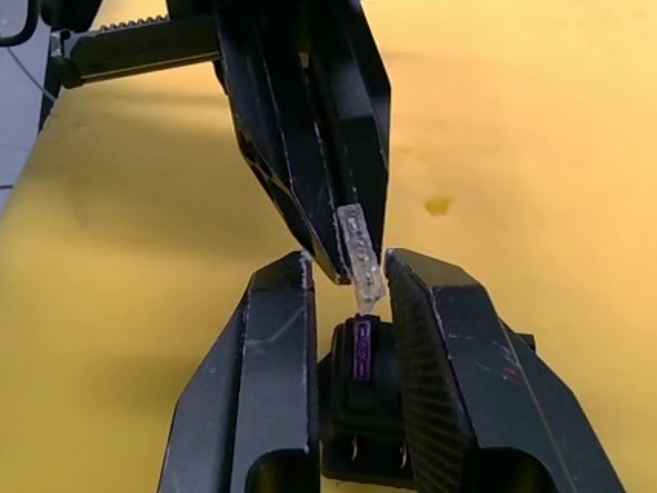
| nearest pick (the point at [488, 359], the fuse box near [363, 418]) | the point at [488, 359] |
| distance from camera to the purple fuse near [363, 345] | 17.9 cm |
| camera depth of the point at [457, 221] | 25.7 cm |
